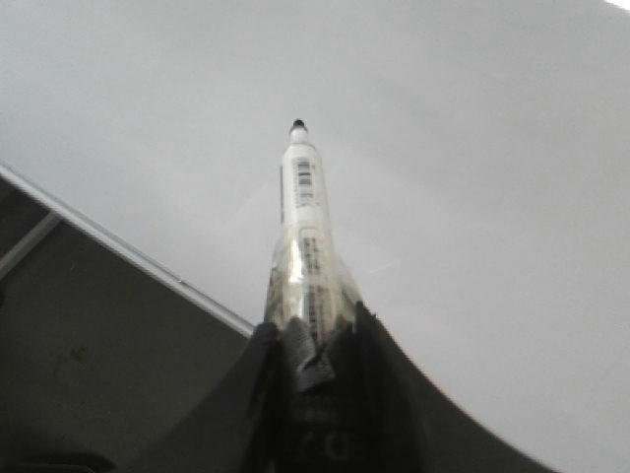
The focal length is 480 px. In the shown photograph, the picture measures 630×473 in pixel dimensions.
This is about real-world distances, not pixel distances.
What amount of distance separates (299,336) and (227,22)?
0.321 metres

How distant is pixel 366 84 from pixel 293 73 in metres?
0.057

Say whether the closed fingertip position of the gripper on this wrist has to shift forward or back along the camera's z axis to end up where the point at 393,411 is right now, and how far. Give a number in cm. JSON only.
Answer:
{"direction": "back", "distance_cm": 4.1}

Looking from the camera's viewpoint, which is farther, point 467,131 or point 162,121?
point 162,121

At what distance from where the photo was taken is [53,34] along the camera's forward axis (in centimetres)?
43.8

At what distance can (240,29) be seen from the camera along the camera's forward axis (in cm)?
36.3

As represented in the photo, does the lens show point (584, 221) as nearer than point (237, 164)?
Yes

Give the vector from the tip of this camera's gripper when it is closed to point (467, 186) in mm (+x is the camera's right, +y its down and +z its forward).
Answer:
(105, -59, 224)

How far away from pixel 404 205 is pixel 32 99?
1.240 ft

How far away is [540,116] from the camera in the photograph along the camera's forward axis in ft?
1.005

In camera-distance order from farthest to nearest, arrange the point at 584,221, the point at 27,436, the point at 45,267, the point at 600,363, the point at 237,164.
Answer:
1. the point at 45,267
2. the point at 27,436
3. the point at 237,164
4. the point at 600,363
5. the point at 584,221

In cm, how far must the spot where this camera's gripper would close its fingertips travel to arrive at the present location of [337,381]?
3.1

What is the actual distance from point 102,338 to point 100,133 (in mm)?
814

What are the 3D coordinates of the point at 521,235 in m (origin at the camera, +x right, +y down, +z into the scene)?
(0.145, 0.007, 0.337)

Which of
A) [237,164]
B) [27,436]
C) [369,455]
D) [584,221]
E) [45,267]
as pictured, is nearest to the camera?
[369,455]

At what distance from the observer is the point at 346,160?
0.370 m

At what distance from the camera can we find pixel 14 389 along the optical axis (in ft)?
3.512

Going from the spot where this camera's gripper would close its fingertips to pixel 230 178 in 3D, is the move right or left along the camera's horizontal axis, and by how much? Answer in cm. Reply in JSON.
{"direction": "left", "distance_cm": 7.3}

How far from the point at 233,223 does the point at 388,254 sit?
143 mm

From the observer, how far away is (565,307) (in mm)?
343

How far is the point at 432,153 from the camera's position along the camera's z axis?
342mm

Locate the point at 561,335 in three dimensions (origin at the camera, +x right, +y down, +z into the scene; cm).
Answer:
(17.9, 7.9, 35.1)

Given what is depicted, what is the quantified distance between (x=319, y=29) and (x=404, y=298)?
21.5 cm

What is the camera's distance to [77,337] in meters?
1.134

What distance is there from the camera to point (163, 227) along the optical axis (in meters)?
0.475

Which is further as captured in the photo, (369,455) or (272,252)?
(272,252)

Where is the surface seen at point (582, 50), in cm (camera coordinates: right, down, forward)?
(15.7, -10.1, 28.5)
